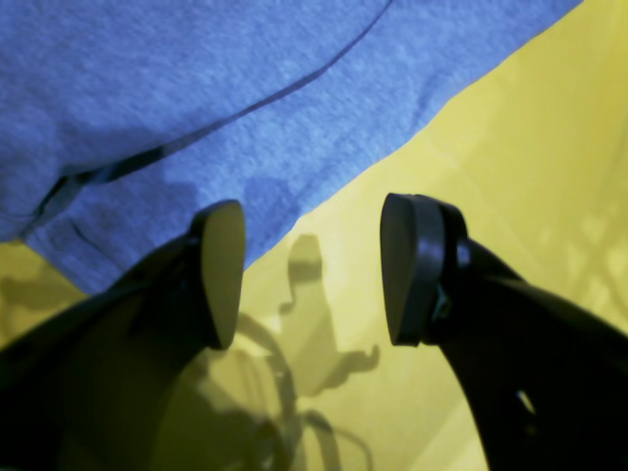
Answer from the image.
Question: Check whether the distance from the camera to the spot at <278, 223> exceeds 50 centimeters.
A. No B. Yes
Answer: A

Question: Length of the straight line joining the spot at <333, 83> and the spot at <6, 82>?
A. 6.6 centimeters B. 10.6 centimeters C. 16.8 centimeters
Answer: C

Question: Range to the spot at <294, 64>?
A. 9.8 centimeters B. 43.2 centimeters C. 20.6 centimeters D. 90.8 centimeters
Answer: C

